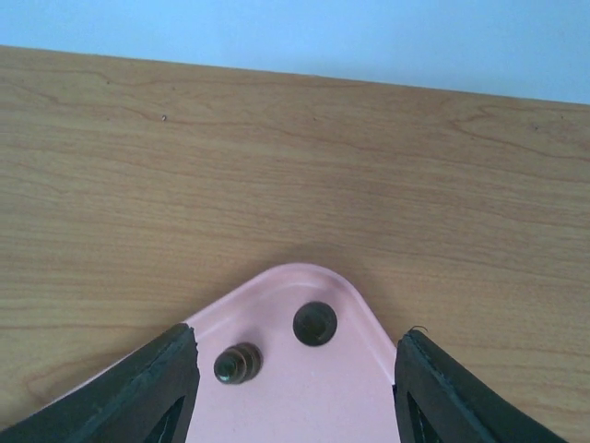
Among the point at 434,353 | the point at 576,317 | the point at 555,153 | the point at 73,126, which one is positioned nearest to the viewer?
the point at 434,353

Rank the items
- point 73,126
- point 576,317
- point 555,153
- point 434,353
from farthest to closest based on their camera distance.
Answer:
point 73,126 → point 555,153 → point 576,317 → point 434,353

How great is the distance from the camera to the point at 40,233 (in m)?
0.20

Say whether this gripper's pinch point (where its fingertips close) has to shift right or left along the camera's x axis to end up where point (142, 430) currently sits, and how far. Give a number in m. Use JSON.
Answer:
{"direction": "left", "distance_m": 0.029}

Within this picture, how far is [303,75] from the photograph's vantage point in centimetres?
22.1

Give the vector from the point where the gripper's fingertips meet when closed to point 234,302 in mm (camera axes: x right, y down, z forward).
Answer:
(-30, 5, 78)

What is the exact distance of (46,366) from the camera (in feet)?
0.59

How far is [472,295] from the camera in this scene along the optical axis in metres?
0.17

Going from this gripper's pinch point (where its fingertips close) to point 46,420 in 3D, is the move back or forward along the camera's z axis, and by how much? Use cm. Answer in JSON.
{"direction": "back", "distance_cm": 4.1}

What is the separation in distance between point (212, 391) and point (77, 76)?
21.5 centimetres

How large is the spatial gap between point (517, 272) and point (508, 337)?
0.03 meters

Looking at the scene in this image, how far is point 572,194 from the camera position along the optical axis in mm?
185

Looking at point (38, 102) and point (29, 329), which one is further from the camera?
point (38, 102)

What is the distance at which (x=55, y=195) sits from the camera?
21.0cm

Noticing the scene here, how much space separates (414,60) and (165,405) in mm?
199

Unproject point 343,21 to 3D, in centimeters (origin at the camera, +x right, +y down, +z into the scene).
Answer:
(2.4, -10.1, 18.2)

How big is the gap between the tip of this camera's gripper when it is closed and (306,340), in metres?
0.07

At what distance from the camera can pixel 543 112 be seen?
20.0 cm

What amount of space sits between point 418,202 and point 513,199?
1.94 inches

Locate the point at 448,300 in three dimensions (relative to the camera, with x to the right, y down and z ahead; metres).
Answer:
(0.074, 0.039, 0.174)

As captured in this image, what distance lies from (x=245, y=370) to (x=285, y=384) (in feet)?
0.11

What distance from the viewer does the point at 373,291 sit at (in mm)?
179

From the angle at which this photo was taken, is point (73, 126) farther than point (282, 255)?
Yes

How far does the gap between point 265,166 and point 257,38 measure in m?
0.07

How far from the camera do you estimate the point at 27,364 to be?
0.595 feet

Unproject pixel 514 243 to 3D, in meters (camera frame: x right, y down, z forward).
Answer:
(0.110, 0.011, 0.180)
